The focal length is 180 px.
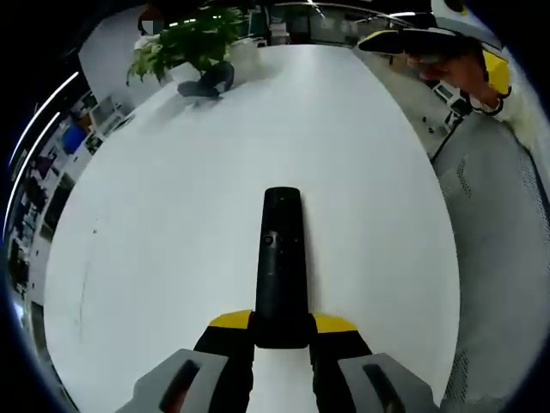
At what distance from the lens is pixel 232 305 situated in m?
0.15

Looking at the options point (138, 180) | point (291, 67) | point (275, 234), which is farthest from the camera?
point (291, 67)

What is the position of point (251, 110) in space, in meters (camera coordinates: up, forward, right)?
(0.217, 0.308, -0.064)

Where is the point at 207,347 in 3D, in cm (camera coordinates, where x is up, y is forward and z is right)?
(-5.5, 6.0, -3.3)

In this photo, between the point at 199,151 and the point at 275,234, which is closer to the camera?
the point at 275,234

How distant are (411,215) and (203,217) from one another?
0.25 m

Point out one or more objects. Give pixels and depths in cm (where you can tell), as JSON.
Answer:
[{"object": "potted plant", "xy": [193, 47]}, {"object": "white table", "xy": [155, 249], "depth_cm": 18.9}]

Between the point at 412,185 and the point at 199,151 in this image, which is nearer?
the point at 412,185

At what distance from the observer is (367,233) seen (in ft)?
0.58

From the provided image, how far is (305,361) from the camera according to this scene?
0.13 meters

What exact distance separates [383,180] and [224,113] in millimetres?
326

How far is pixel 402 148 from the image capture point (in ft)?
0.75

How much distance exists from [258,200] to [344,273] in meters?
0.12

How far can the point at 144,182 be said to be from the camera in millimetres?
250

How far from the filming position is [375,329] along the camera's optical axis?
0.430ft

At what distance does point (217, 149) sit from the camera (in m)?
0.26

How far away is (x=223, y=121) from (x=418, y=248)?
1.221 ft

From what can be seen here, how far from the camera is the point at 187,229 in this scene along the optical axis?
19.7cm
